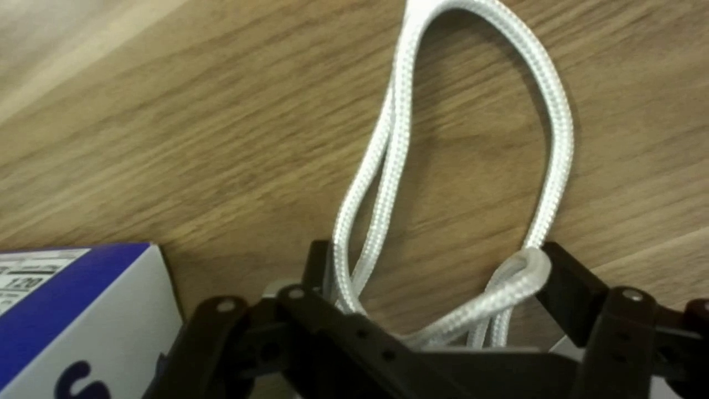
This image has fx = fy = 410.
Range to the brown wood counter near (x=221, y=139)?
14.5 cm

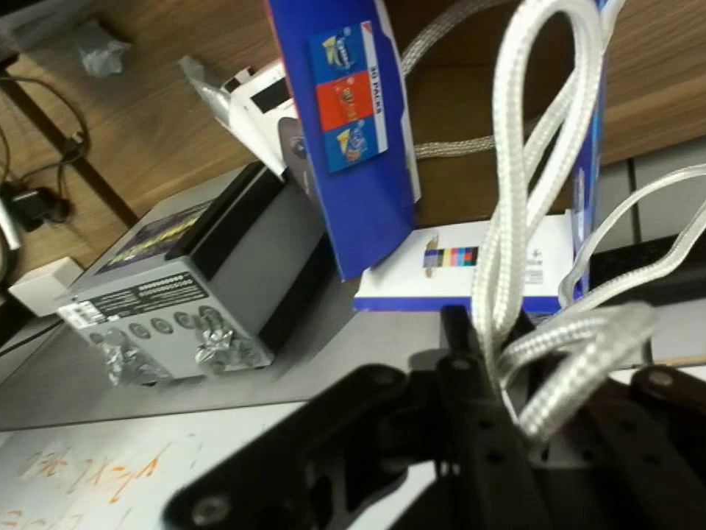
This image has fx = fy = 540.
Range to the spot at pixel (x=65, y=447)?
71.1 cm

